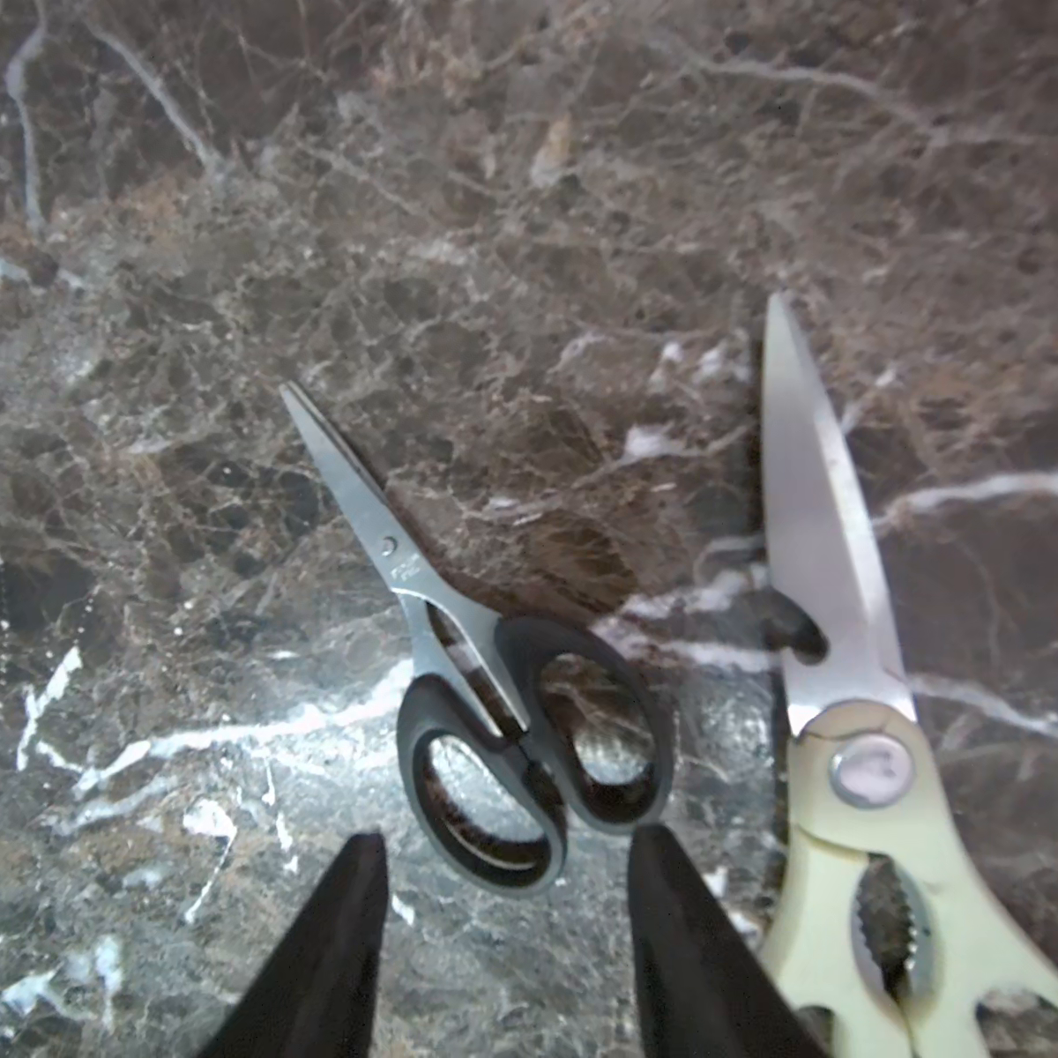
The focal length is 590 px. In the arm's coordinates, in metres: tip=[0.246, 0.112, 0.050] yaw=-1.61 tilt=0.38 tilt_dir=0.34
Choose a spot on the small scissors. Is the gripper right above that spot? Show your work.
Small scissors: at (529, 755)
Going straight down, the gripper lands at: (525, 753)
Offset right in the picture ≈ 0.001 m
Offset up in the picture ≈ -0.001 m
Picture right, in the arm's axes = (cos(yaw), sin(yaw)) = (cos(-1.61), sin(-1.61)) = (-0.039, -0.999)
Picture up, in the arm's axes = (-sin(yaw), cos(yaw)) = (0.999, -0.039)
Move = offset right · picture right + offset up · picture up = 0.001 · (-0.039, -0.999) + (-0.001) · (0.999, -0.039) = (-0.001, -0.001) m
Goal = tip + move = (0.246, 0.112) + (-0.001, -0.001) = (0.245, 0.111) m
Length of the move = √((-0.001)² + (-0.001)²) = 0.001 m
Lined up (within 0.02 m)? 0.001 < 0.02, so yes
